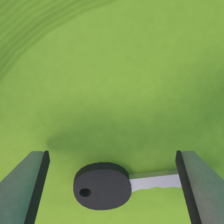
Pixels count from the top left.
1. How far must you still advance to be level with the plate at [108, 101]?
Looking down the gripper's axis, the fingertips are behind the plate at [108, 101] by 6 millimetres.
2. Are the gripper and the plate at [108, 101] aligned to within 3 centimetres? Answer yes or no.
Yes
